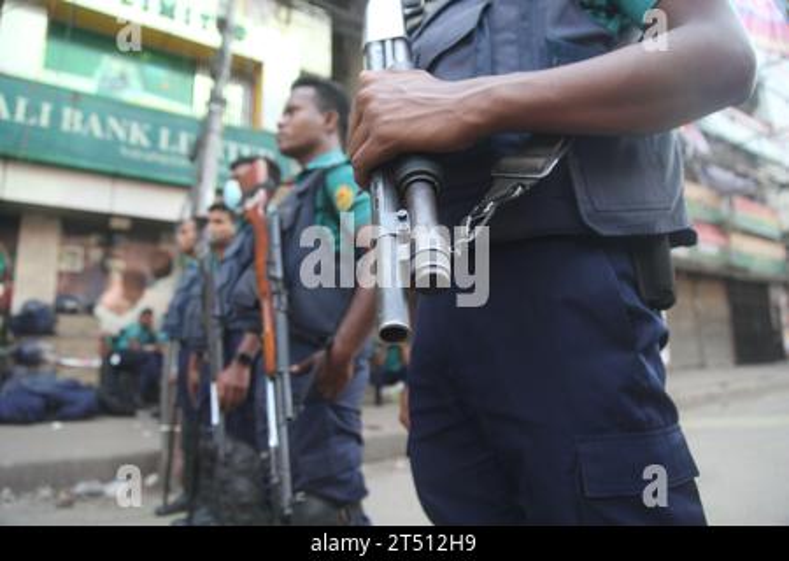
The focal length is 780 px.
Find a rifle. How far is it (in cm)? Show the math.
Location: (274, 346)
Edge pixels: (263, 202), (284, 521)
Apparent size = √((284 - 263)² + (521 - 202)²) = 320 px
Physical size ≈ 91.4 cm
Distance from the camera = focal length · physical size / apparent size = 780 · 91.4 / 320 = 222.8 cm
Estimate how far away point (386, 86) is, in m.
1.134
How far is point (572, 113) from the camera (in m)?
1.081
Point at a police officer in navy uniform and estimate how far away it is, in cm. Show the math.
Location: (321, 309)
Edge pixels: (314, 81), (328, 523)
Apparent size = √((328 - 314)² + (523 - 81)²) = 442 px
Physical size ≈ 126.4 cm
Distance from the camera = focal length · physical size / apparent size = 780 · 126.4 / 442 = 223.1 cm
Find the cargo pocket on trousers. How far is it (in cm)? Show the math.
Location: (639, 479)
Edge pixels: (579, 474), (695, 484)
Apparent size = √((695 - 579)² + (484 - 474)²) = 116 px
Physical size ≈ 16.2 cm
Distance from the camera = focal length · physical size / apparent size = 780 · 16.2 / 116 = 108.9 cm
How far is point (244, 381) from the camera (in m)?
2.338
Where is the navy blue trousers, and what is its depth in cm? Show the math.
Location: (549, 398)
Edge pixels: (493, 248), (605, 521)
Apparent size = √((605 - 493)² + (521 - 248)²) = 295 px
Physical size ≈ 43.2 cm
Distance from the camera = focal length · physical size / apparent size = 780 · 43.2 / 295 = 114.2 cm
